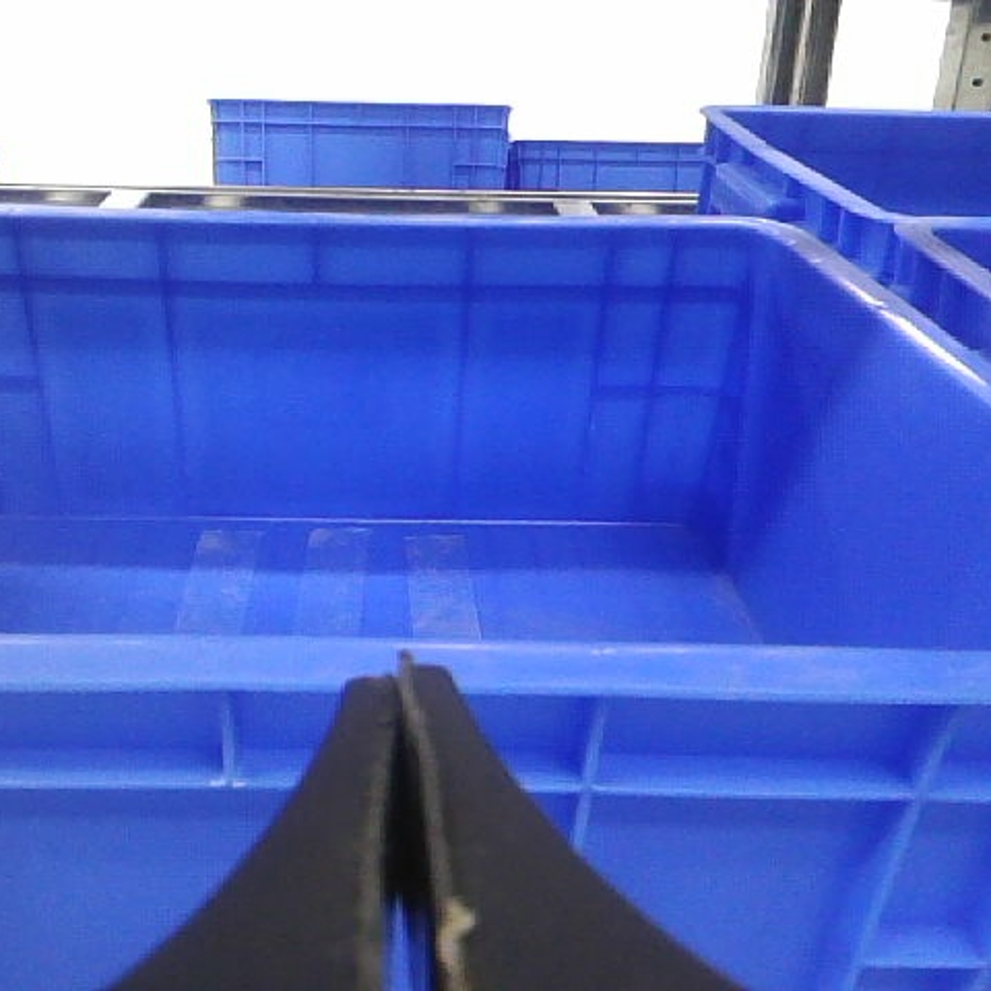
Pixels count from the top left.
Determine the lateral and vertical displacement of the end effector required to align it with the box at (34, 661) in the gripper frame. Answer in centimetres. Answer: left by 6.2 centimetres and down by 2.1 centimetres
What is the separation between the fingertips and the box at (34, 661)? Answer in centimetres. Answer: 8.6 centimetres
